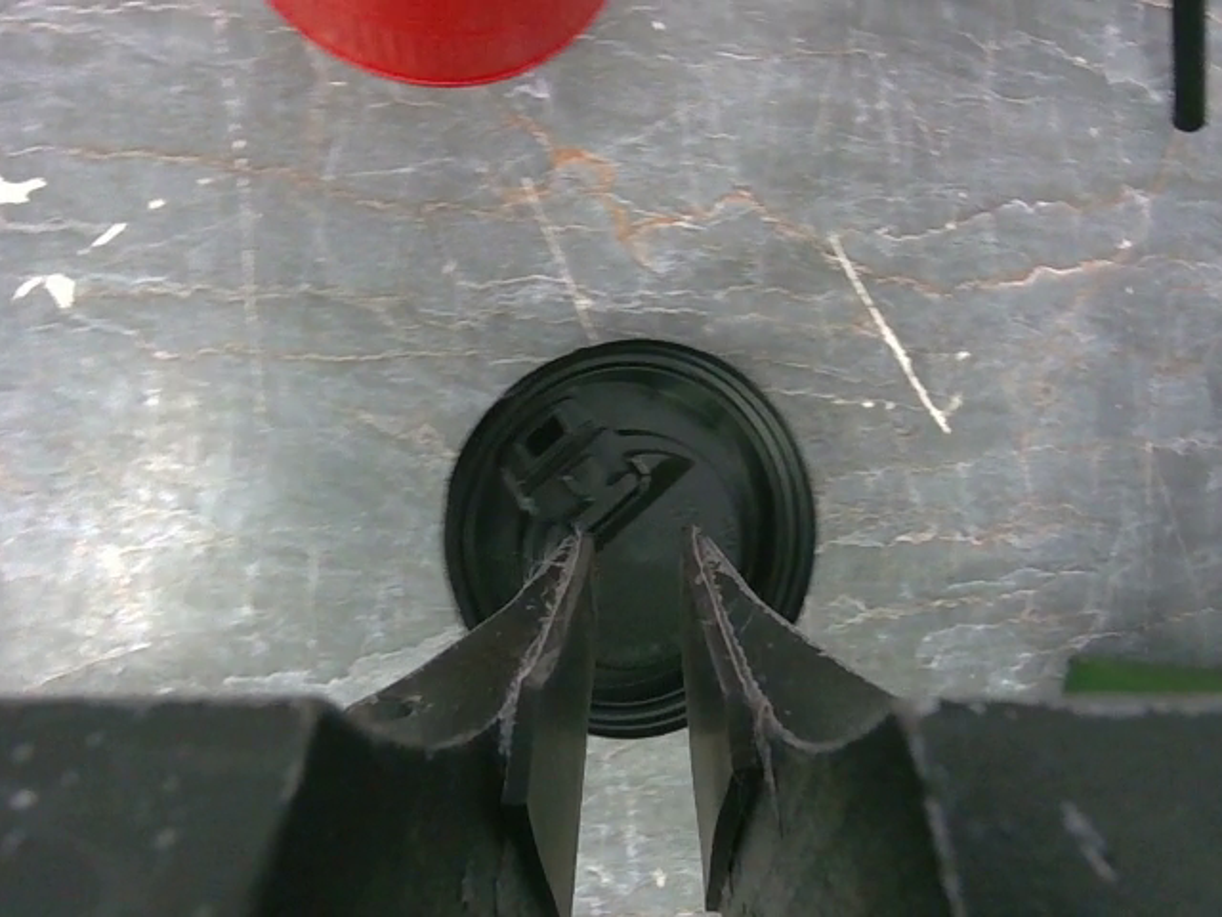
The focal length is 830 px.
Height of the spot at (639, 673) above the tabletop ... 3.4 cm
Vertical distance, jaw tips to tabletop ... 8.0 cm
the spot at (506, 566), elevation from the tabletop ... 2.2 cm
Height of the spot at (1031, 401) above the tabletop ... 0.0 cm
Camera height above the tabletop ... 22.5 cm
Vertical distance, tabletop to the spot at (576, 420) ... 2.7 cm
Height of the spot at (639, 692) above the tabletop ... 3.4 cm
